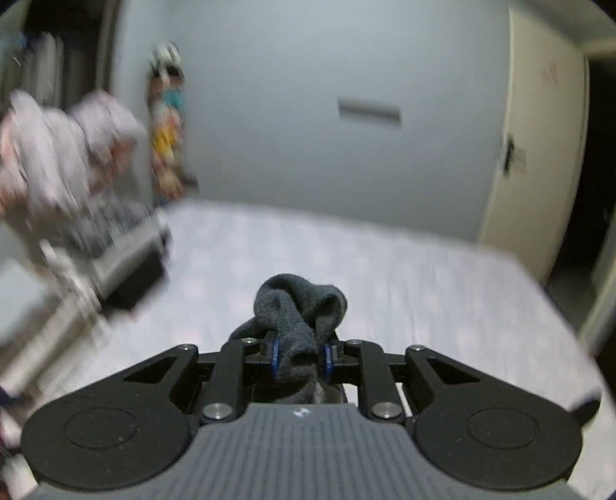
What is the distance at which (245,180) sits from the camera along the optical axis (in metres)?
2.169

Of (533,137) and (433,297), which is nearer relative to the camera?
(433,297)

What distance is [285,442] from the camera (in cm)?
4.9

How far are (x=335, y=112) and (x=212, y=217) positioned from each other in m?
1.213

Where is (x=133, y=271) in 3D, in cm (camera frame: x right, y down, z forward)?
(-43.7, 3.5, 64.8)

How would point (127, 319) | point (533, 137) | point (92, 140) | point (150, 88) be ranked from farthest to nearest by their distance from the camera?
point (150, 88) → point (533, 137) → point (92, 140) → point (127, 319)

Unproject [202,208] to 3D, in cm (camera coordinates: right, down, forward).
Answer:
(-50.1, -24.8, 135.7)

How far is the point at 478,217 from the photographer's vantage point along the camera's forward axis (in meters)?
1.879

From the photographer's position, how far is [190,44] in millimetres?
1720

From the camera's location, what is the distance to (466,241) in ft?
6.476

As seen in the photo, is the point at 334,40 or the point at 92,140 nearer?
the point at 92,140

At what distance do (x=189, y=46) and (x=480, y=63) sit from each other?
87.69 inches

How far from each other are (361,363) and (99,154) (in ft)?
6.251

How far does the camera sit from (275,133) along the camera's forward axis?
197.1cm

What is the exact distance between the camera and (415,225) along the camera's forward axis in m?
2.023

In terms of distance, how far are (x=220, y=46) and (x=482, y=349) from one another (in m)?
2.441

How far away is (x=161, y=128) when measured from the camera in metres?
1.881
